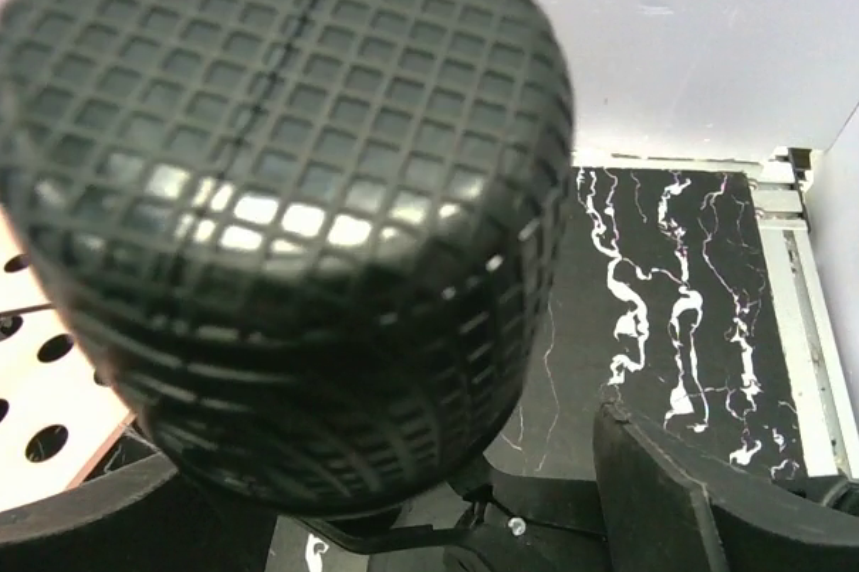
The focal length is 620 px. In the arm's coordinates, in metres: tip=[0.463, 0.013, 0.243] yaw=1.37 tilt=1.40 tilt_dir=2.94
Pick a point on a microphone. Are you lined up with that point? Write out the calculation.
Microphone: at (277, 158)
Going straight down, the gripper lands at: (440, 411)
Error right in the picture ~ -0.007 m
Error up in the picture ~ -0.019 m (as if seen from straight overhead; perspective puts the point's pixel above the landing spot)
Picture right, in the arm's axes = (cos(yaw), sin(yaw)) = (cos(1.37), sin(1.37)) = (0.199, 0.980)
Picture up, in the arm's axes = (-sin(yaw), cos(yaw)) = (-0.980, 0.199)
Move = error right * picture right + error up * picture up = -0.007 * (0.199, 0.980) + (-0.019) * (-0.980, 0.199) = (0.017, -0.011) m
Target = tip + move = (0.463, 0.013) + (0.017, -0.011) = (0.480, 0.002) m
Length of the move = sqrt(0.017**2 + (-0.011)**2) = 0.02025 m
Lined up (within 0.02 m)? 0.02025 >= 0.02, so no
